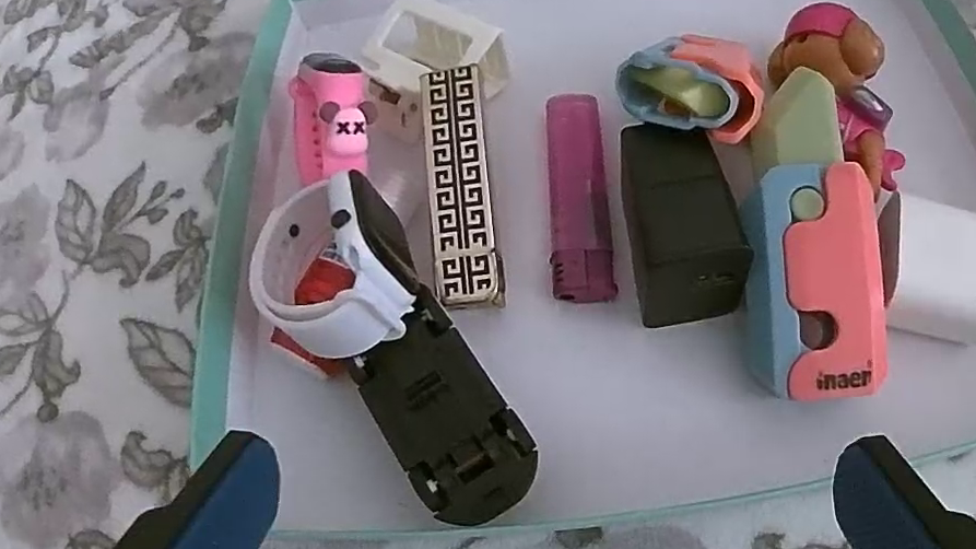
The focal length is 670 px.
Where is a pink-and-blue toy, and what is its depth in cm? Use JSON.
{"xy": [824, 285], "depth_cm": 18.1}
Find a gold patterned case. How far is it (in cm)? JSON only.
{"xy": [463, 193], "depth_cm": 20.9}
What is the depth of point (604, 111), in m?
0.252
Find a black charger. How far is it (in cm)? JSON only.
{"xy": [682, 242], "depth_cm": 17.8}
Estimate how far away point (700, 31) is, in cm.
26.9
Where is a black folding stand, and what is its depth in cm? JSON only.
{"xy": [447, 417], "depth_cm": 17.7}
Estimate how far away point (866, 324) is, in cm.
17.7
